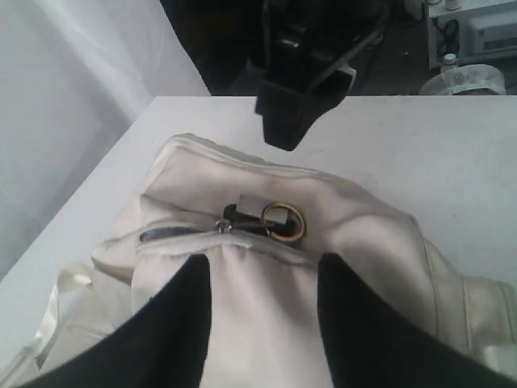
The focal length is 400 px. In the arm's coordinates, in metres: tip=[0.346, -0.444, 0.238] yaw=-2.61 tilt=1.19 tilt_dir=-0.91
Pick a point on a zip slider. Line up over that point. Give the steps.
Zip slider: at (222, 229)
Where the gripper would land: below the picture
Offset right in the picture: about -0.042 m
Offset up in the picture: about 0.077 m
Picture right, in the arm's axes = (cos(yaw), sin(yaw)) = (cos(-2.61), sin(-2.61)) = (-0.862, -0.507)
Picture up, in the arm's axes = (-sin(yaw), cos(yaw)) = (0.507, -0.862)
Move = offset right * picture right + offset up * picture up = -0.042 * (-0.862, -0.507) + 0.077 * (0.507, -0.862) = (0.075, -0.045) m
New position = tip + move = (0.346, -0.444) + (0.075, -0.045) = (0.421, -0.489) m
Distance to move = sqrt(0.075^2 + (-0.045)^2) = 0.087 m
Lined up before the move (within 0.02 m)? 0.087 >= 0.02, so no
